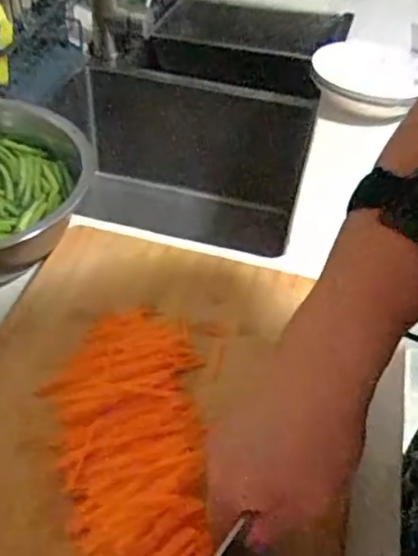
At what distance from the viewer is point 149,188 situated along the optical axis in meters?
1.015

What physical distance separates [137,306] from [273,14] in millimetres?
856

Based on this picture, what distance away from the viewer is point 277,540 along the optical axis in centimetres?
35.8

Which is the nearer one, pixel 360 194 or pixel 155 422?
pixel 360 194

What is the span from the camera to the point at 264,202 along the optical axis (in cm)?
99.5

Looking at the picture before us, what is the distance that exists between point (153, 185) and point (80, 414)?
2.137 ft

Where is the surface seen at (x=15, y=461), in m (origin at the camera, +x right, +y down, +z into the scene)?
(-0.136, 0.128, 0.395)

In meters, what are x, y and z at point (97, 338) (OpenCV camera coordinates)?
(-0.093, 0.050, 0.472)

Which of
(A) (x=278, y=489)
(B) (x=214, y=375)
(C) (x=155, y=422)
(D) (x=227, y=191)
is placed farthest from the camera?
(D) (x=227, y=191)

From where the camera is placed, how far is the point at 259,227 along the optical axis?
1016mm

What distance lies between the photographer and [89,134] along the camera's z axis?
3.112 feet

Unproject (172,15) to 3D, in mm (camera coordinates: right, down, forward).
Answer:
(-73, -498, 1113)

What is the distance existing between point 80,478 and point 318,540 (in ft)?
0.522

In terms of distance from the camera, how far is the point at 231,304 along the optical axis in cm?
53.2

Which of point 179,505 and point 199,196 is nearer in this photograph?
point 179,505

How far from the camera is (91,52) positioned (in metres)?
0.924

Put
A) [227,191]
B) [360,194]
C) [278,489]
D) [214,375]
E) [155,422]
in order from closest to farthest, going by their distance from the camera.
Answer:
[360,194]
[278,489]
[155,422]
[214,375]
[227,191]

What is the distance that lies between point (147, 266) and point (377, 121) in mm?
435

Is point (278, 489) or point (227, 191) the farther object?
point (227, 191)

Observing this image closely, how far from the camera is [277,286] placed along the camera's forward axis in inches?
21.74

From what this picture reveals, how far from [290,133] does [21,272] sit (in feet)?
1.731

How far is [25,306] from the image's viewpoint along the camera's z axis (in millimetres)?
505

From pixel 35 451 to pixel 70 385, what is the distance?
0.183 ft
